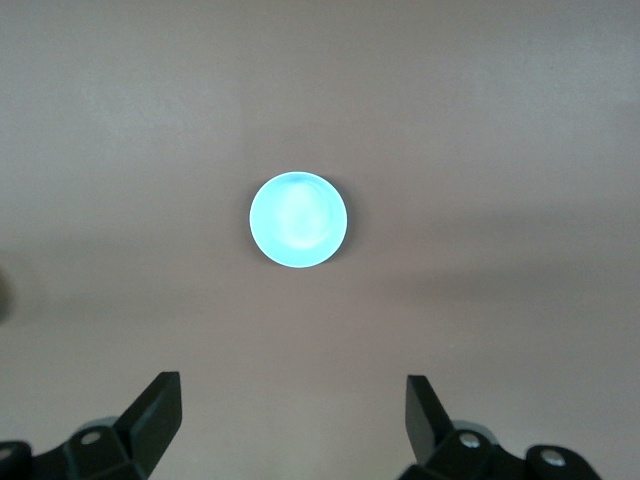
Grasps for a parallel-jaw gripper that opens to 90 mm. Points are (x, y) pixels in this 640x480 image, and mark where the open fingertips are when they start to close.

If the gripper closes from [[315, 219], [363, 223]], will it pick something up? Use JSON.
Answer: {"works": true}

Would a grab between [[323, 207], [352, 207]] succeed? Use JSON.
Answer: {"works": true}

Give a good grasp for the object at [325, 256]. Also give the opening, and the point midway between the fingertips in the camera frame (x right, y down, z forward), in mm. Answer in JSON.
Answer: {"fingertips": [[323, 228], [348, 239]], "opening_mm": 36, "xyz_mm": [18, -10, 509]}

